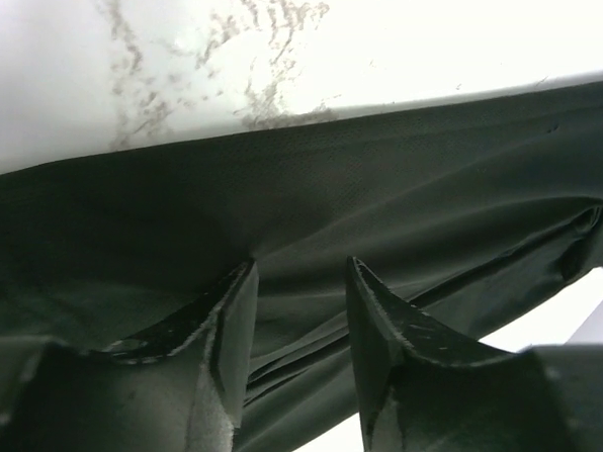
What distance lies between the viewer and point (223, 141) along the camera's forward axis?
0.116 meters

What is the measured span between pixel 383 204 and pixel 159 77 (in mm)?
105

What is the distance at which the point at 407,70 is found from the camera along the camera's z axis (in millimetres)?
138

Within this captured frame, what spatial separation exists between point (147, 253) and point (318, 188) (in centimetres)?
6.2

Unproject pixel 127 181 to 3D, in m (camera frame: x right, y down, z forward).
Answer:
(-0.047, -0.012, 0.108)

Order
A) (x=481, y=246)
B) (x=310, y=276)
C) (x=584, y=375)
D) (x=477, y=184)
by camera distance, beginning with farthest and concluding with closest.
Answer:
(x=481, y=246) > (x=477, y=184) > (x=310, y=276) > (x=584, y=375)

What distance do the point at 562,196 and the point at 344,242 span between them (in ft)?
0.584

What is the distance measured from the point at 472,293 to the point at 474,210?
82 mm

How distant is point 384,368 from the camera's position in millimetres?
84

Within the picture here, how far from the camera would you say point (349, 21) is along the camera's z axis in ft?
0.382

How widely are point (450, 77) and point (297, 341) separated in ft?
0.441

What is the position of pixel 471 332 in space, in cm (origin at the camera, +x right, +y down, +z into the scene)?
(13.5, 8.4, 31.4)

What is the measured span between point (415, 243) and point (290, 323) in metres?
0.076

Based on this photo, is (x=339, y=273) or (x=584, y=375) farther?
(x=339, y=273)

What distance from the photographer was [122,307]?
0.132m

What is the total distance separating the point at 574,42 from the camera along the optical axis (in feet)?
0.596

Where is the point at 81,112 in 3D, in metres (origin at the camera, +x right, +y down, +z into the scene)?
(-0.052, -0.027, 0.093)

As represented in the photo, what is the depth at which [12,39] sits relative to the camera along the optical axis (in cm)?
7.9

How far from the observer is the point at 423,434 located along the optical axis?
0.063 meters

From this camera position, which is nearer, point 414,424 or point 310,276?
point 414,424

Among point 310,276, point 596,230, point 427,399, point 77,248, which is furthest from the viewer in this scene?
point 596,230

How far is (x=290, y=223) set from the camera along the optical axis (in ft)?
0.484

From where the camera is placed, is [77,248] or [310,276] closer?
[77,248]
